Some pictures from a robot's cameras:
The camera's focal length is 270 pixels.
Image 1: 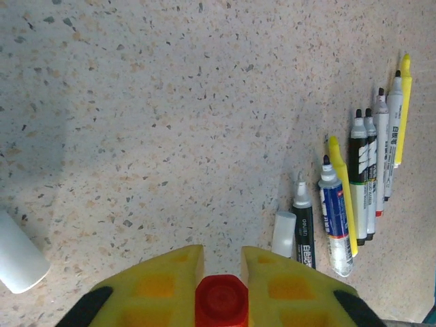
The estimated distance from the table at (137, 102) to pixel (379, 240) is 32.2 cm.
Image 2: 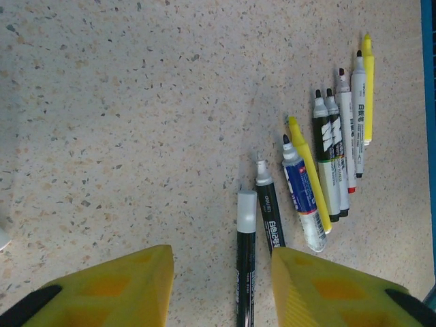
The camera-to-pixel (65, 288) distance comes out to 6.3 cm.
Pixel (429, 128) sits 43.5 cm from the camera.
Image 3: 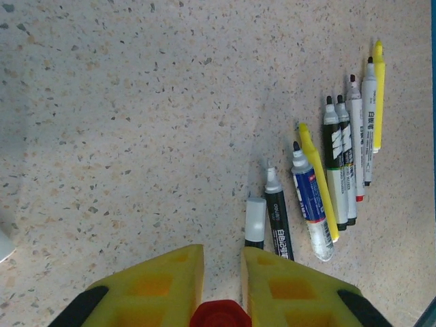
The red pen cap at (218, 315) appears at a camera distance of 7.3 cm.
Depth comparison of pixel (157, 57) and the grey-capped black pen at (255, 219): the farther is the grey-capped black pen at (255, 219).
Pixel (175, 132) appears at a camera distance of 17.3 cm.
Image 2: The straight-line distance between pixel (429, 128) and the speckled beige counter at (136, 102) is 48.4 cm.
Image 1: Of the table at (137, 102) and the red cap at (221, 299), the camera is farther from the table.
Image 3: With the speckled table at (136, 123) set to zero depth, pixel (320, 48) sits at 9.0 cm.
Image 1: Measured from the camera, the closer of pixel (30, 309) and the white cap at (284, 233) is pixel (30, 309).
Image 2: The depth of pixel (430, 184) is 43.9 cm.
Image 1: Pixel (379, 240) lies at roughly 31.6 cm from the camera.
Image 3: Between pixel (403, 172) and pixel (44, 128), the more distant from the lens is pixel (403, 172).
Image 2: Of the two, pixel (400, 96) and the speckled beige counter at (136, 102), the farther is pixel (400, 96).
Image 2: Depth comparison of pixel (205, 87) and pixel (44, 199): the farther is pixel (205, 87).
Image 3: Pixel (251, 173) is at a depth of 21.1 cm.
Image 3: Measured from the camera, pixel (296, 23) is 22.8 cm away.
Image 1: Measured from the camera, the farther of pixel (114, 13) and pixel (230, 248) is pixel (230, 248).
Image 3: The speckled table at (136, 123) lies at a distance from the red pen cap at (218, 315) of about 11.9 cm.
